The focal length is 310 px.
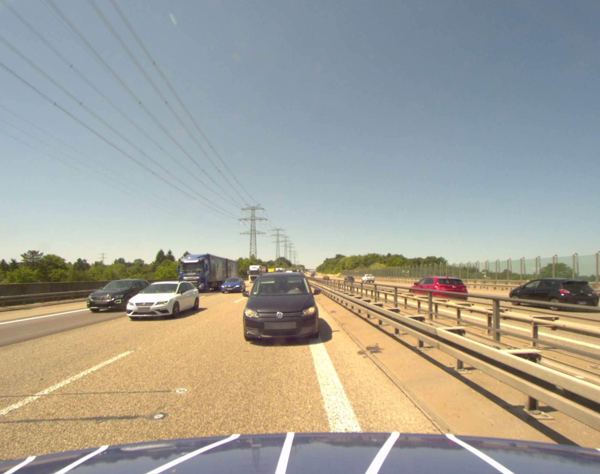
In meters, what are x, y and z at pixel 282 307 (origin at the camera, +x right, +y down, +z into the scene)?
(-0.41, 1.52, 6.57)

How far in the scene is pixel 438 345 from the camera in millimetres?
3937

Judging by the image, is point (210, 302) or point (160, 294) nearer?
point (160, 294)

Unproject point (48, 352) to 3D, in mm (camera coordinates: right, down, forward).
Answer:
(-5972, 2720, 6861)

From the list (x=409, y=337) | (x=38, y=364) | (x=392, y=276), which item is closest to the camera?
(x=409, y=337)

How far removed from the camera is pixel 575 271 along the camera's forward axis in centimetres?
2689

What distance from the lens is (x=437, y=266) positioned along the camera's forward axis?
172ft

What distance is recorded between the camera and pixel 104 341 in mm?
8021

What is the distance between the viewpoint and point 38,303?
1938cm

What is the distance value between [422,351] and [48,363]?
7.21 meters

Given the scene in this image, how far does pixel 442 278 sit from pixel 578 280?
77.5 feet

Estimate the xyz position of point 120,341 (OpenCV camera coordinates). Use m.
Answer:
(-4.85, 2.82, 7.92)

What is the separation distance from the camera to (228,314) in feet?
43.5

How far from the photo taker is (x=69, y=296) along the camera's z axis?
20.8 metres

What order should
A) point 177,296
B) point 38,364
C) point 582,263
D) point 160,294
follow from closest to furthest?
point 38,364, point 177,296, point 160,294, point 582,263

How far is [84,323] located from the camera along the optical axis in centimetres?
1141

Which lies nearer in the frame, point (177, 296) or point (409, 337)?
point (409, 337)

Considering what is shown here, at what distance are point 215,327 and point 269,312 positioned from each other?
410 cm

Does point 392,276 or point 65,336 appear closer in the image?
point 65,336

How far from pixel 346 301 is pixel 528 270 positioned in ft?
100

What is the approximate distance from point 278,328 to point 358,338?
2230mm

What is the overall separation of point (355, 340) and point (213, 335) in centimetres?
407

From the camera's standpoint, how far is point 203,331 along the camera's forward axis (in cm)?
907
